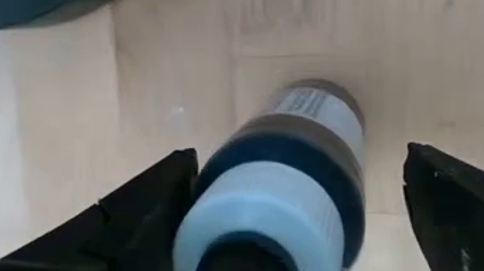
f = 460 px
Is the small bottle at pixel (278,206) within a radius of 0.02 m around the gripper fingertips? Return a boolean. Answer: false
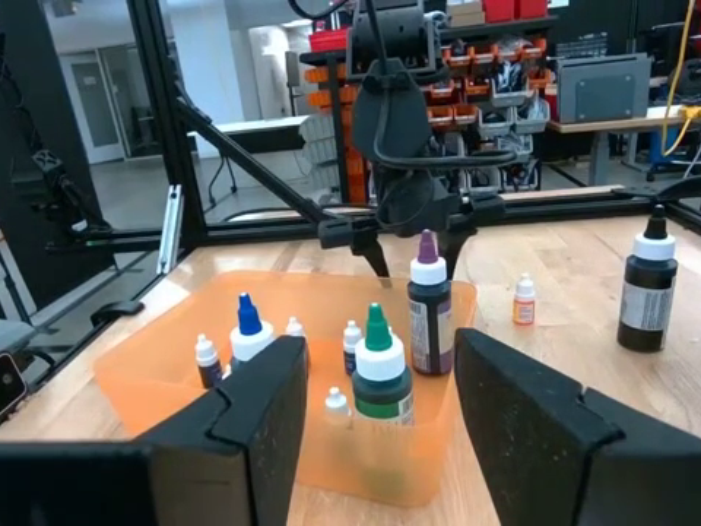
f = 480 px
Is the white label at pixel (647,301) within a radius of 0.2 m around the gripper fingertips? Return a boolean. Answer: false
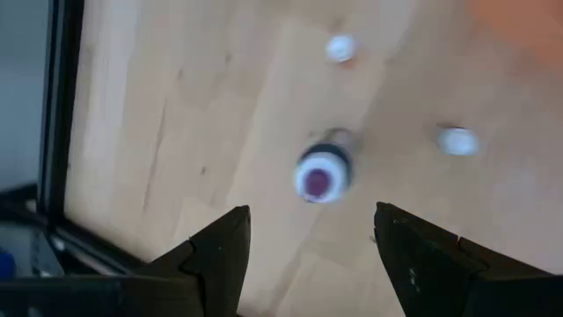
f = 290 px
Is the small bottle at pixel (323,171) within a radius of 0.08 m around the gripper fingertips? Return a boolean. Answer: true
